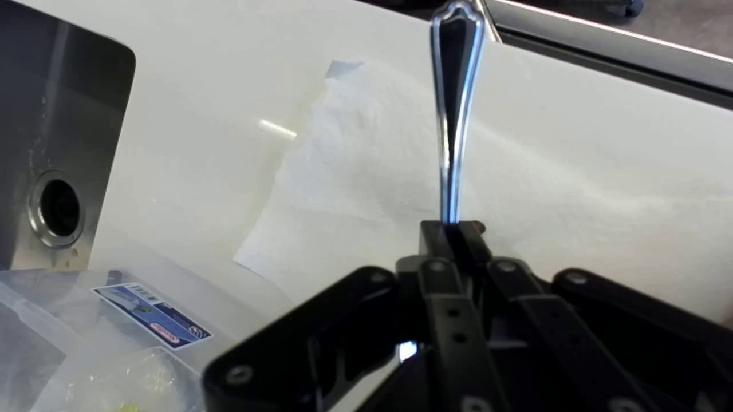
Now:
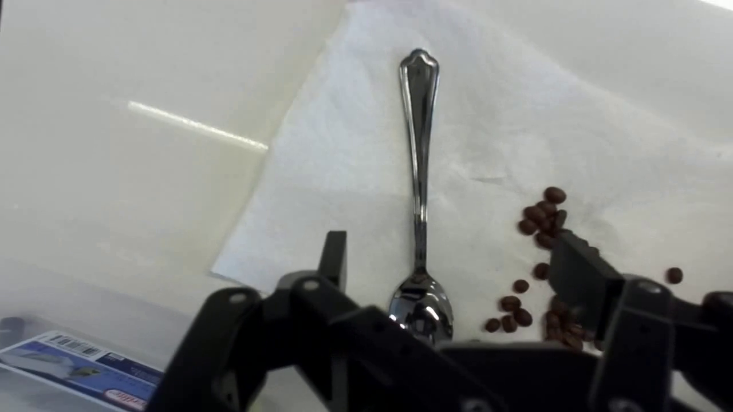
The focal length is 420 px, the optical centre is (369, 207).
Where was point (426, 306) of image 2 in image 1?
hidden
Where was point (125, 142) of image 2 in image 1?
[189, 167]
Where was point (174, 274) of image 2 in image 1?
[211, 259]
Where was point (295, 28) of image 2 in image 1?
[294, 95]
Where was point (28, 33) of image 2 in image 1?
[143, 96]
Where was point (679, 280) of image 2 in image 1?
hidden
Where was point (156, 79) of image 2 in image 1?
[209, 127]
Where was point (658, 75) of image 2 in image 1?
[561, 136]
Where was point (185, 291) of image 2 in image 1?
[216, 272]
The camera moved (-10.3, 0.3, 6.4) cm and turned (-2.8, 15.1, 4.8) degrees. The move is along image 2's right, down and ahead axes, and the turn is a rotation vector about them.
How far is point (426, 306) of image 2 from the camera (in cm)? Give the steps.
Match in image 1: hidden, so can't triangulate
Depth ≈ 23.2 cm
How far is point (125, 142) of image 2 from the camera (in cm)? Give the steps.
Match in image 1: (189, 167)
Lens distortion: small
With the camera's turn undone = (189, 167) rotated by (2.8, -15.1, -4.8) degrees = (31, 161)
Shift in x = 31 - 125 = -94 px
Pixels from centre = 31 - 369 = -338 px
Depth = (focal length * move right - pixels from centre * move ahead) / shift = (420 * (-10.3) - (-338) * 6.4) / (-94) = (-4326 - (-2163.2)) / (-94) = -2162.8 / (-94) = 23.0 cm
